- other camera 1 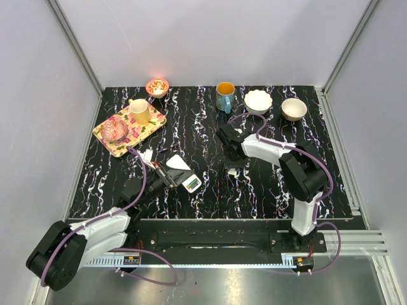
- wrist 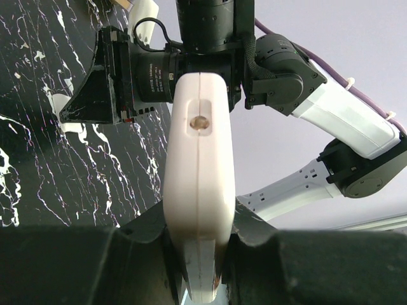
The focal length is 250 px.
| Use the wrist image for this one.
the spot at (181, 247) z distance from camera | 0.06 meters |
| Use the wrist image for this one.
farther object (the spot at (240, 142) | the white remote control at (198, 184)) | the spot at (240, 142) |
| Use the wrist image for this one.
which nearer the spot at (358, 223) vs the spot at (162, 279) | the spot at (162, 279) |
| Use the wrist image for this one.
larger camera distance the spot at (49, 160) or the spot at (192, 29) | the spot at (49, 160) |
